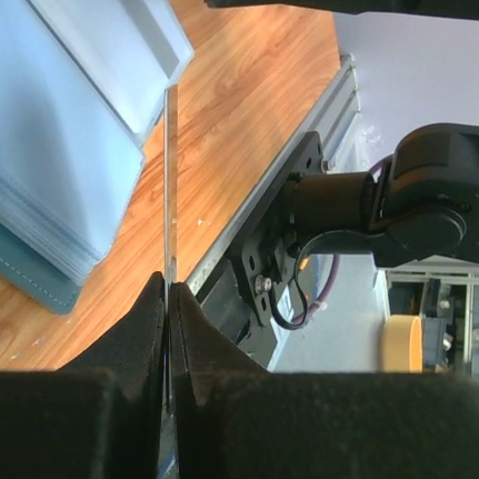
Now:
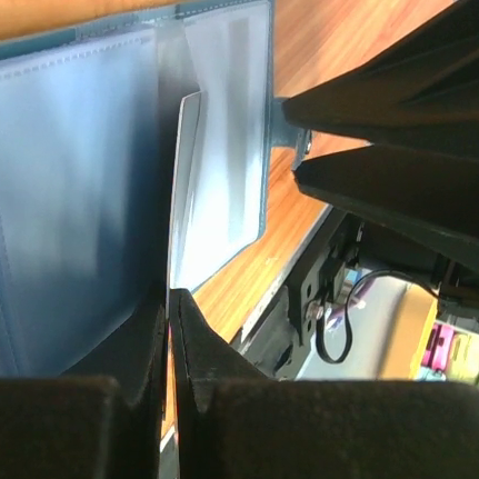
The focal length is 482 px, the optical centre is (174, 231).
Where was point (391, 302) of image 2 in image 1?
[372, 332]
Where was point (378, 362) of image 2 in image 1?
hidden
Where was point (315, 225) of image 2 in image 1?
[245, 205]
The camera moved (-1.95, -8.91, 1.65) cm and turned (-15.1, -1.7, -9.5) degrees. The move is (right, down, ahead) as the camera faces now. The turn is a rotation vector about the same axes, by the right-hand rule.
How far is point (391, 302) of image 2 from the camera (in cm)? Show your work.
Same point in image 1: (372, 332)
Lens distortion: small
Corrected for the turn = (372, 332) rotated by (15.1, 1.7, 9.5) degrees = (374, 236)
Disparity in y = 236 − 302 = -66 px
Pixels from centre = 236 − 231 = 5 px
Depth = (focal length × move down − pixels from centre × move ahead) / disparity = (482 × (-8.91) − 5 × 1.65) / (-66) = (-4294.62 − 8.25) / (-66) = -4302.87 / (-66) = 65.2 cm
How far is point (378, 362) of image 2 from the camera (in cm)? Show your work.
Same point in image 1: hidden, so can't triangulate
Depth ≈ 66.6 cm
